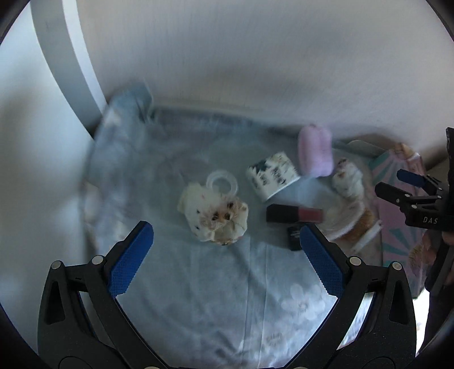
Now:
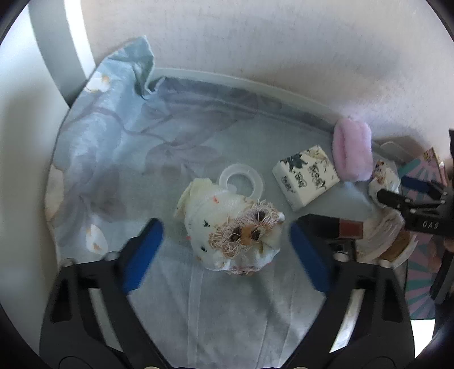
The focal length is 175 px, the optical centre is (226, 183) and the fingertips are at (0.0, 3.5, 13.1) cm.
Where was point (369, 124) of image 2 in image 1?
[331, 128]
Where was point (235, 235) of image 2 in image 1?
[214, 217]
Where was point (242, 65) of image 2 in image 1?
[218, 96]
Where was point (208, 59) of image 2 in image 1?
[193, 92]
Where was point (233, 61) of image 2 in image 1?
[212, 93]
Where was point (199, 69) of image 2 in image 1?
[187, 100]
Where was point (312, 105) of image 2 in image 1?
[277, 119]
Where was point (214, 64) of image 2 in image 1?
[198, 95]
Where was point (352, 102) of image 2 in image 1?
[312, 112]
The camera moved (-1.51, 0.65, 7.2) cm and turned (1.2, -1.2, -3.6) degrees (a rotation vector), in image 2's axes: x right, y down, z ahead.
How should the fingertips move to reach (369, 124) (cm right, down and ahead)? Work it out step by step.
Same point in image 1: (331, 128)
Lens distortion: too large to triangulate
Depth: about 17.0 cm
Right of the camera: about 19.8 cm
Down from the camera: about -8.1 cm
Offset = (right, down, depth) - fingertips = (19.8, -8.1, 17.0) - (0.0, 3.5, 13.1) = (19.8, -11.6, 3.9) cm
Between the fingers? no
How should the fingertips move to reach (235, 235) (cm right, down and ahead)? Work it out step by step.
Same point in image 1: (214, 217)
Lens distortion: small
Without the rotation = (214, 217) rotated by (-1.2, 1.2, 3.6) degrees = (215, 220)
Parallax in x = 215 - 235 = -20 px
Pixels from centre = 215 - 226 = -11 px
Depth = (focal length * move right - pixels from centre * move ahead) / parallax = (175 * (-1.51) - (-11) * 7.2) / (-20) = (-264.25 - (-79.2)) / (-20) = -185.05 / (-20) = 9.3 cm
Right of the camera: about 0.5 cm
Down from the camera: about 2.9 cm
Offset = (right, down, depth) - fingertips = (0.5, 2.9, 9.3) - (0.0, 3.5, 13.1) = (0.5, -0.6, -3.8) cm
Between the fingers? maybe
